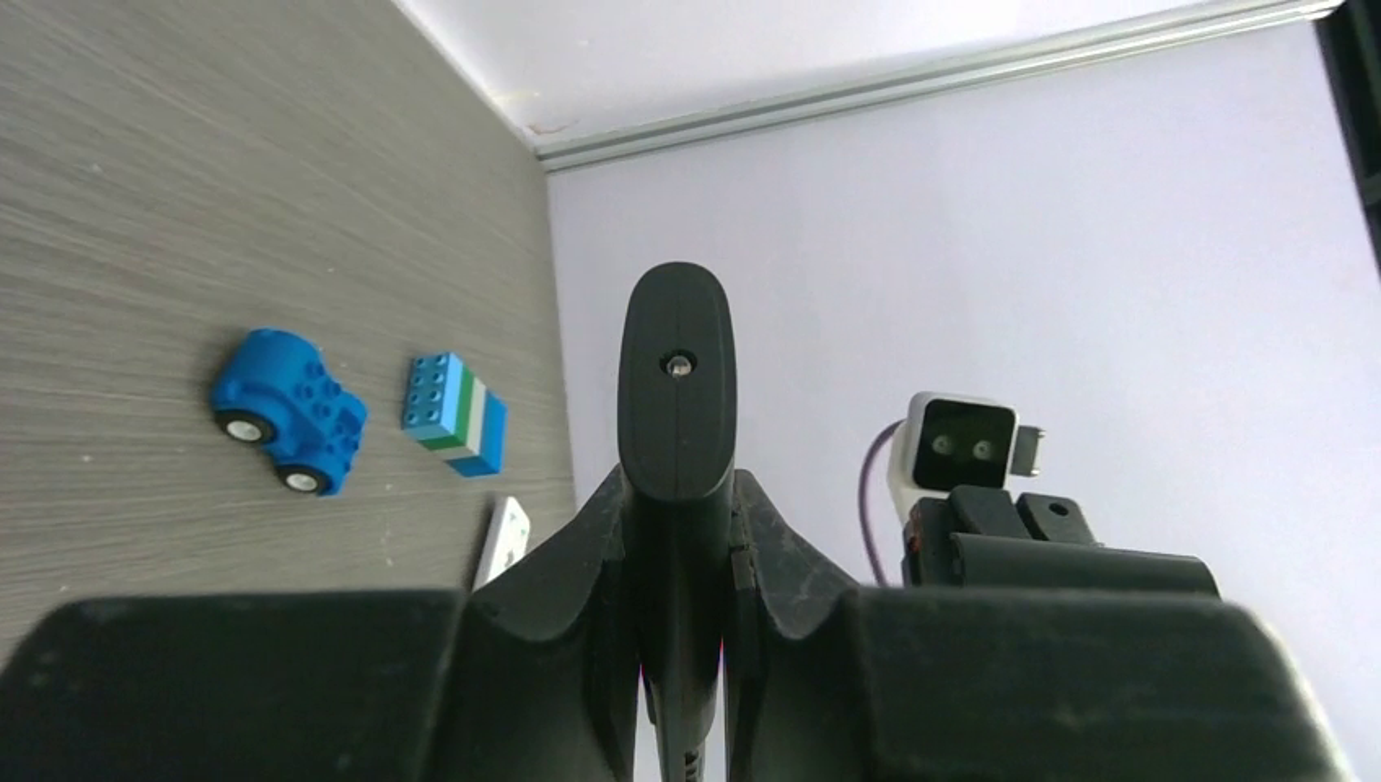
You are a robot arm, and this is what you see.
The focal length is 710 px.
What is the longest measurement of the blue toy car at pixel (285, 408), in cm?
Looks like 9.1cm.
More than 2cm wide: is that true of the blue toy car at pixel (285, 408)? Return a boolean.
True
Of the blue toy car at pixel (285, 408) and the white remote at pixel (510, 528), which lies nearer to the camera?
The blue toy car, by the look of it.
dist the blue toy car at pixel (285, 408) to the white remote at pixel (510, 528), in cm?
Estimated: 28.5cm.
